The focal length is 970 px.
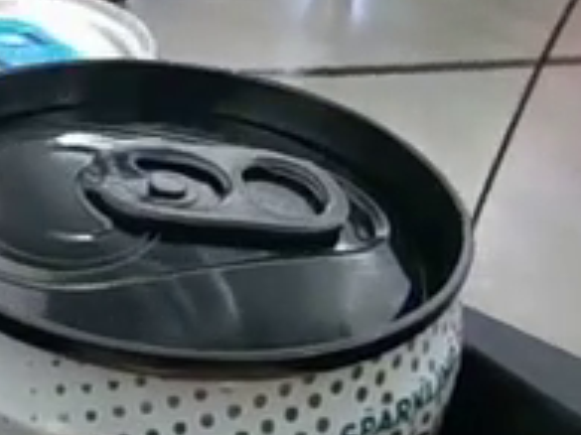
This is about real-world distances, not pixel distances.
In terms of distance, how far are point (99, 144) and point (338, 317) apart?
0.031m

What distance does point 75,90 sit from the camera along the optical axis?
10.6 cm

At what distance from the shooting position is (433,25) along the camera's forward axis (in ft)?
12.274

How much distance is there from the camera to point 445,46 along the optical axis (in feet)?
11.722

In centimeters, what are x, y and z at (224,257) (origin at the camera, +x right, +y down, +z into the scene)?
(-0.6, 0.4, 8.9)

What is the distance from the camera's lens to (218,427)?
0.247ft

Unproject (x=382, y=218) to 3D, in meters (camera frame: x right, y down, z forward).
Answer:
(0.009, 0.000, 0.102)

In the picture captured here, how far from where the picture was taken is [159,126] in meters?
0.108

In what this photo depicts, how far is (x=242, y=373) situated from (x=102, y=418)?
11 millimetres

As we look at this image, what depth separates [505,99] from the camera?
3.276 meters

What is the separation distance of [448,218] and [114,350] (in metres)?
0.041

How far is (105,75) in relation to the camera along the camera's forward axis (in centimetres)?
10.9

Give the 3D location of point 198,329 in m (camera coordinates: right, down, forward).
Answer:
(-0.008, 0.009, 0.080)

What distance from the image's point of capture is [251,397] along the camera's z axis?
7.6 centimetres

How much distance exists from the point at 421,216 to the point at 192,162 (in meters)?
0.024

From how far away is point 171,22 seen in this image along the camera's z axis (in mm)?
3360

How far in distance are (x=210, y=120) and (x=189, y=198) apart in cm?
2.0
